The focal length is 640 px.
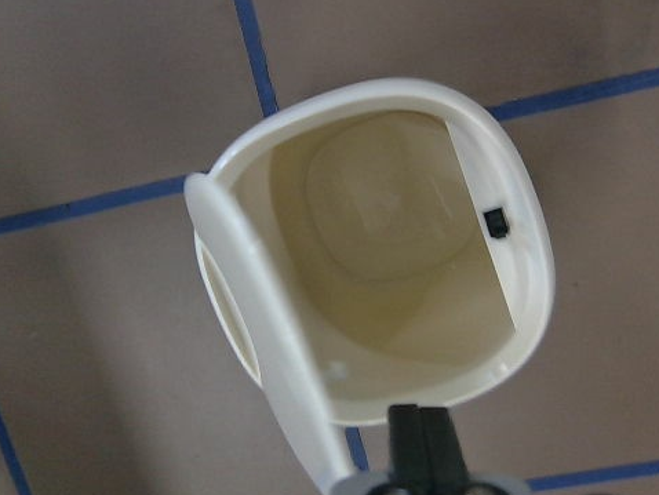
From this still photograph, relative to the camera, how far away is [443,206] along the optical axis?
35.7 centimetres

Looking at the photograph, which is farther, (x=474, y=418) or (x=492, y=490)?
(x=474, y=418)

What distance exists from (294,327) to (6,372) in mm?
320

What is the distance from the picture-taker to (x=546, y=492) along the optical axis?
0.406m

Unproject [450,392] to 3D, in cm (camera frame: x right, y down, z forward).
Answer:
(4.8, 5.8, 25.6)

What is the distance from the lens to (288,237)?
1.183 ft

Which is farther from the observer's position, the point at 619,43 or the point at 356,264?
the point at 356,264

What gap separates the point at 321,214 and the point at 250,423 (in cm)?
15.1

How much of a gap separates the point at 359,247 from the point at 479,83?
4.53 inches

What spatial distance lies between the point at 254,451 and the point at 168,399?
0.065 metres

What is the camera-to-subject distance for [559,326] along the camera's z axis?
0.372 metres

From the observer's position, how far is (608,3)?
317 mm

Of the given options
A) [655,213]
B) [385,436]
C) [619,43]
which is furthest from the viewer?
[385,436]

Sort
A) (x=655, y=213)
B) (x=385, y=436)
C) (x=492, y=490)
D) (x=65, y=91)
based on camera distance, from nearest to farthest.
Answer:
(x=492, y=490)
(x=655, y=213)
(x=65, y=91)
(x=385, y=436)

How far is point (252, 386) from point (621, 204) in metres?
0.250

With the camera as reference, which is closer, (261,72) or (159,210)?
(261,72)

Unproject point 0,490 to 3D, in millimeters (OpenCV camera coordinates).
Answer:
(-229, 169, 472)

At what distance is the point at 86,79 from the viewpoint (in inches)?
14.64

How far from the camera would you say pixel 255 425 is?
0.424 meters

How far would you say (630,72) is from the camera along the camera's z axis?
0.325 metres

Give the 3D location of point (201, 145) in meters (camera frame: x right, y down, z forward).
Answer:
(-0.074, -0.059, 0.373)

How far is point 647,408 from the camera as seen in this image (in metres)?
0.379

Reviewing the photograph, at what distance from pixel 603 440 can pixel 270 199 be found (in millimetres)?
251
